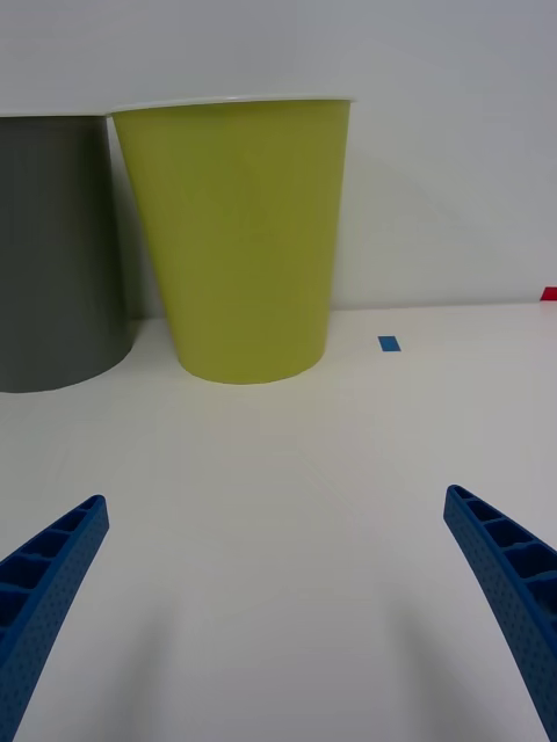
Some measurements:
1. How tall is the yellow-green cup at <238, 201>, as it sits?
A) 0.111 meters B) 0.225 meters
B
